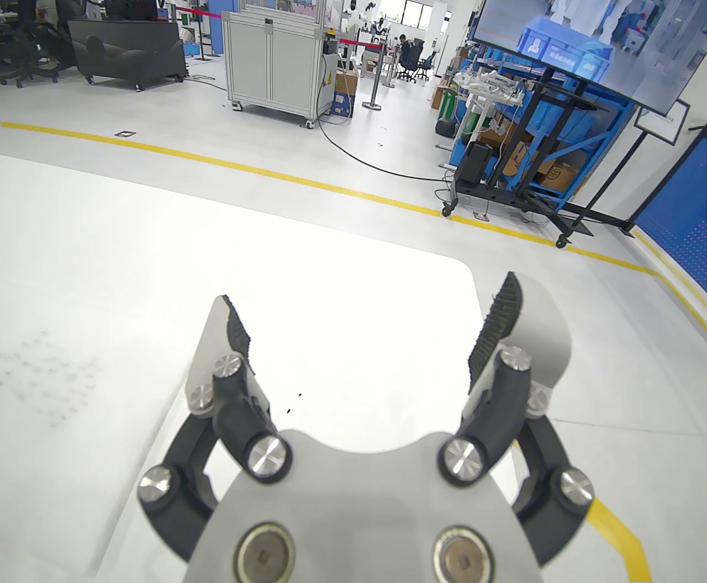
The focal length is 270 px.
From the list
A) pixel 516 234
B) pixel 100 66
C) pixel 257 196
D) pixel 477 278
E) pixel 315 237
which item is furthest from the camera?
pixel 100 66

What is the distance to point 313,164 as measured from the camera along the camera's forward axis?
2.231 metres

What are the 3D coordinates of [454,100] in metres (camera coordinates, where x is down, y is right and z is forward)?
(-2.633, 1.398, 3.783)

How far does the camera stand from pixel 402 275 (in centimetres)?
39.7

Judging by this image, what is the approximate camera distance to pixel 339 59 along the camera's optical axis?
3.377 m

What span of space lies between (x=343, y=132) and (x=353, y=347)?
3.190m

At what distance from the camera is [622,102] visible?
1867 millimetres

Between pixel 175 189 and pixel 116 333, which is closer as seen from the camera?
pixel 116 333

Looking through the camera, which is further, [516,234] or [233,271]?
[516,234]

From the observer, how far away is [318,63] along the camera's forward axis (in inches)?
96.20

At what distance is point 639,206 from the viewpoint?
237.8 centimetres

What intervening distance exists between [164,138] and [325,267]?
263.3cm

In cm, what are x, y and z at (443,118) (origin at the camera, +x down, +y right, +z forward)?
(-227.2, 119.0, 366.2)

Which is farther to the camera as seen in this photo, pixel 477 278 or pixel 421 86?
pixel 421 86

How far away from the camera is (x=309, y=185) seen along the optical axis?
1976 mm

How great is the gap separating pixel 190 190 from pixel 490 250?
2.054 m

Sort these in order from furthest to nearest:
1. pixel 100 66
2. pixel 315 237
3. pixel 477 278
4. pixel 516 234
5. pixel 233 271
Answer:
pixel 100 66
pixel 516 234
pixel 477 278
pixel 315 237
pixel 233 271

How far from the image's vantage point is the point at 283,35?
2303 millimetres

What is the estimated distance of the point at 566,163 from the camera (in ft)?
7.823

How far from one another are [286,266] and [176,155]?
2.248 meters

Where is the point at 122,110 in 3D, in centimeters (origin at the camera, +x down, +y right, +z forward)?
(-168.0, -236.6, 236.4)

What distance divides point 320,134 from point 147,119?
1663 mm

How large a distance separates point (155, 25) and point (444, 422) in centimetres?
456.9
